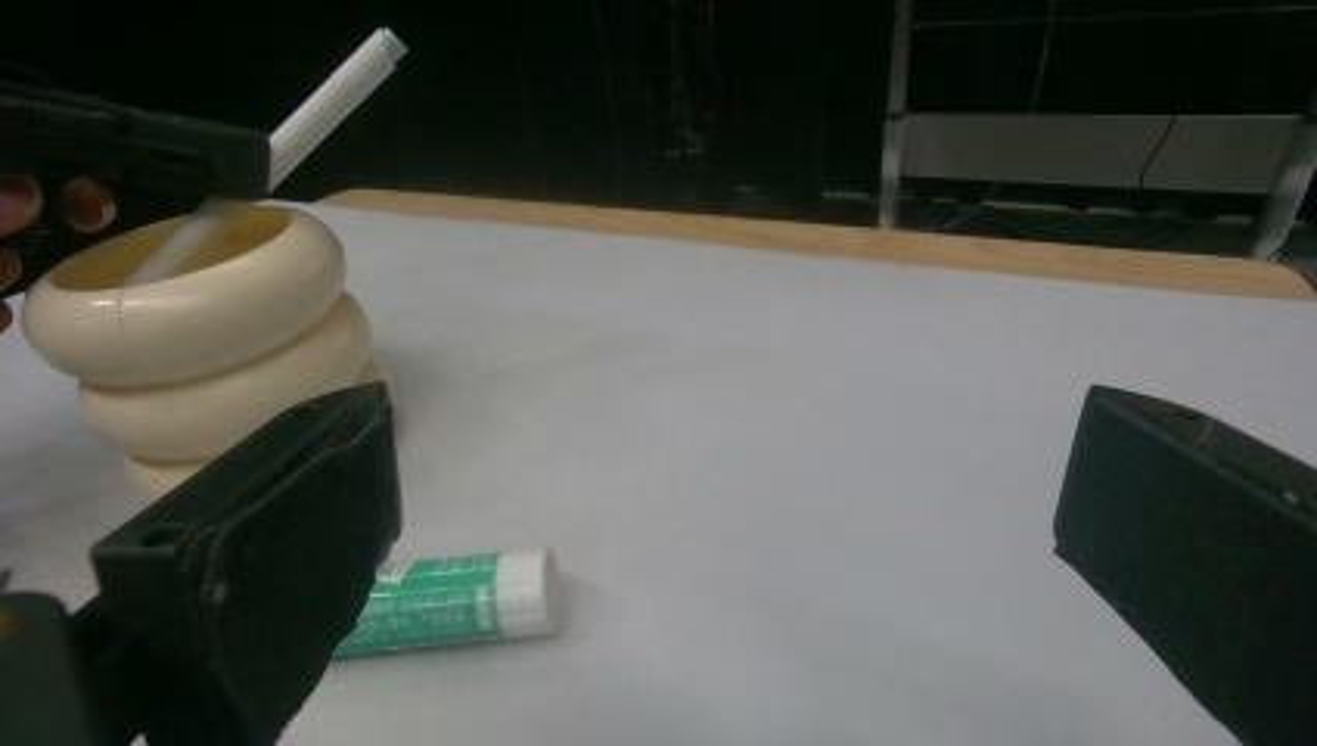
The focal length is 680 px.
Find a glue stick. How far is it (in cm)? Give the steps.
Position in the image: (451, 598)
Opposite edges: (440, 557), (449, 644)
Span in pixels = √((449 − 440)² + (644 − 557)²) = 87 px
True span ≈ 2.5 cm
Distance from the camera = focal length × true span ÷ span in pixels = 680 × 2.5 ÷ 87 = 19.5 cm
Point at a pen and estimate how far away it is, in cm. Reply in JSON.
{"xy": [330, 97], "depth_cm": 24.9}
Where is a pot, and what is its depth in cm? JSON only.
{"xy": [200, 352], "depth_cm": 21.8}
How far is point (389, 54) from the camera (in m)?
0.252
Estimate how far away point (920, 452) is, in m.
0.256
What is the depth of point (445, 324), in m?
0.388
